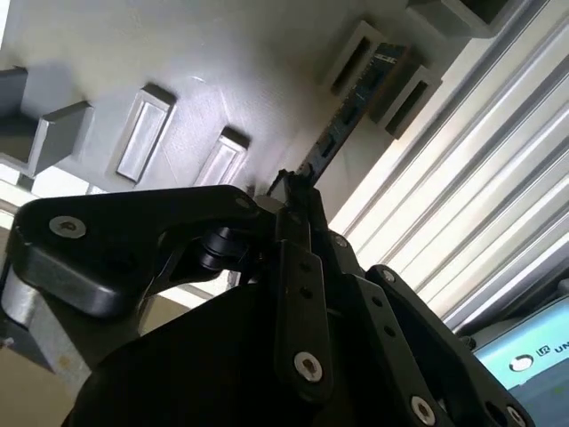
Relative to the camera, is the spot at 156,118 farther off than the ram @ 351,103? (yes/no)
yes

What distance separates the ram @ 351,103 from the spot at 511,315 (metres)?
About 0.250 m.

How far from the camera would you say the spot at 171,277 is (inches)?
3.8 in from the camera.

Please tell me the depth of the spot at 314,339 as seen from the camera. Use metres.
Approximately 0.070 m.

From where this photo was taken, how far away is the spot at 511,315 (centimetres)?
The spot at 511,315 sits about 28.8 cm away.

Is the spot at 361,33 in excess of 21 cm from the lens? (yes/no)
no

